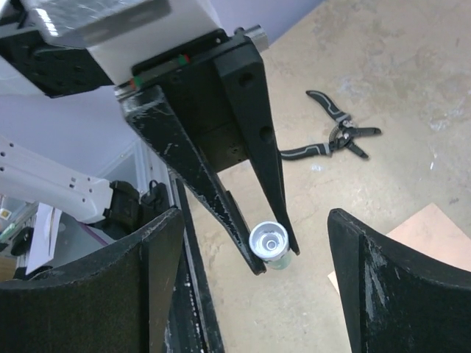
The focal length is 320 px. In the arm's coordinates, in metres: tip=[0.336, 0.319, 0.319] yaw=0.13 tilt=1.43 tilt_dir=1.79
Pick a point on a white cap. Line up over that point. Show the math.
White cap: at (269, 244)
Going straight down, the gripper lands at: (281, 255)
Offset right in the image ≈ -0.010 m
Offset up in the image ≈ 0.009 m
Image right, in the arm's axes = (cos(yaw), sin(yaw)) = (cos(0.13), sin(0.13)) = (0.992, 0.130)
Image up, in the arm's axes = (-sin(yaw), cos(yaw)) = (-0.130, 0.992)
Move = offset right × image right + offset up × image up = -0.010 × (0.992, 0.130) + 0.009 × (-0.130, 0.992) = (-0.011, 0.008) m
New position = tip + move = (0.336, 0.319) + (-0.011, 0.008) = (0.325, 0.327) m
Distance to move = √((-0.011)² + 0.008²) = 0.014 m
Lined up already (within 0.02 m)? 0.014 < 0.02, so yes
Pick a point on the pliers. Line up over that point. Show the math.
Pliers: at (345, 129)
Going straight down, the gripper lands at: (281, 255)
Offset right in the image ≈ 0.000 m
Offset up in the image ≈ 0.276 m
Image right, in the arm's axes = (cos(yaw), sin(yaw)) = (cos(0.13), sin(0.13)) = (0.992, 0.130)
Image up, in the arm's axes = (-sin(yaw), cos(yaw)) = (-0.130, 0.992)
Move = offset right × image right + offset up × image up = 0.000 × (0.992, 0.130) + 0.276 × (-0.130, 0.992) = (-0.036, 0.274) m
New position = tip + move = (0.336, 0.319) + (-0.036, 0.274) = (0.300, 0.593) m
Distance to move = √((-0.036)² + 0.274²) = 0.276 m
Lined up already (within 0.02 m)? 0.276 ≥ 0.02, so no
